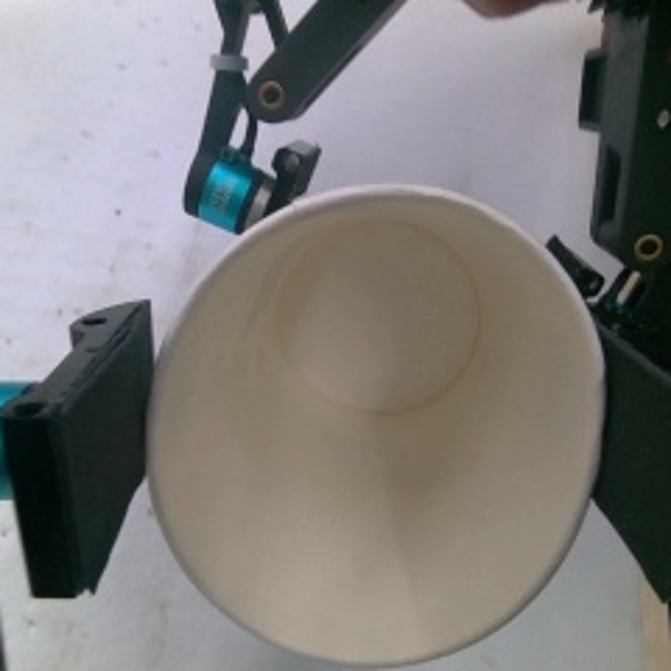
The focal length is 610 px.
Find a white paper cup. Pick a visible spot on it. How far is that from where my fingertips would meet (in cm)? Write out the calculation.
Where the fingertips would meet: at (355, 368), depth: about 11.2 cm
White paper cup: at (378, 387), depth: about 14.0 cm
Forward = object depth - fingertip depth = 14.0 - 11.2 = 2.8 cm
Right of the fingertips: about 0.8 cm
Down from the fingertips: about 0.6 cm
Distance = sqrt(forward^2 + right^2 + down^2) = sqrt(2.8^2 + 0.8^2 + 0.6^2) = 3.0 cm
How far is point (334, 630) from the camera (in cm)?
9.1
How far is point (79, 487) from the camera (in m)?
0.074
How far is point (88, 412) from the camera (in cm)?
7.5
